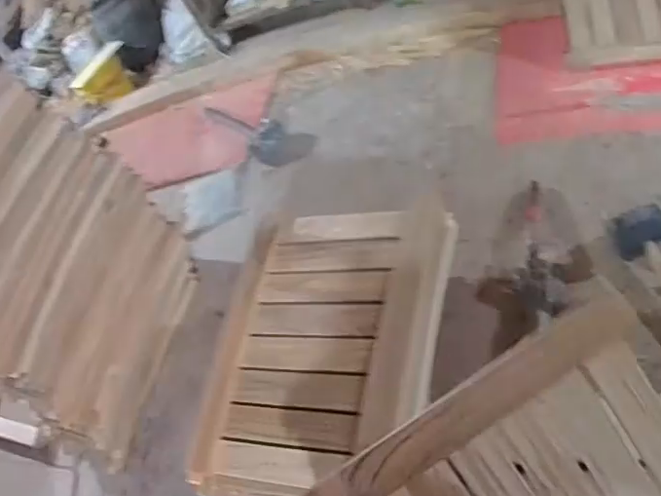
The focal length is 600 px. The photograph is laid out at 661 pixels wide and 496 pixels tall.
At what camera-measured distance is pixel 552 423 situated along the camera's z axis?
1.667 ft

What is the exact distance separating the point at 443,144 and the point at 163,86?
39.68 inches

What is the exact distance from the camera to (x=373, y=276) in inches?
32.09

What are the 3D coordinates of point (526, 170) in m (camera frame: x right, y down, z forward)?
(0.357, -0.150, 1.075)

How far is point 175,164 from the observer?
5.156 feet

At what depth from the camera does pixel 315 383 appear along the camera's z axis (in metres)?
0.756

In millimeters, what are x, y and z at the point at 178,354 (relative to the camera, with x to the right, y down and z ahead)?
(-319, 201, 1192)

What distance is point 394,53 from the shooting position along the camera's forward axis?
1.472m

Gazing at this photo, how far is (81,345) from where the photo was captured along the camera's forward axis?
1051 mm

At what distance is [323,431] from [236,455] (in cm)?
13.8

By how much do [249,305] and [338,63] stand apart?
86.9 centimetres

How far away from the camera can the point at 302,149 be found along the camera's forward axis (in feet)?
4.502

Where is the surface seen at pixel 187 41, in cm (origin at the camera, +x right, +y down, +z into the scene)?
(-104.8, -140.9, 389.0)

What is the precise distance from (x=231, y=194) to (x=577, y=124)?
0.758m

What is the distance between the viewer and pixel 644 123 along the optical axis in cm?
104.0

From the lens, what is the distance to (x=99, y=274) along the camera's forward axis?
1.079 m
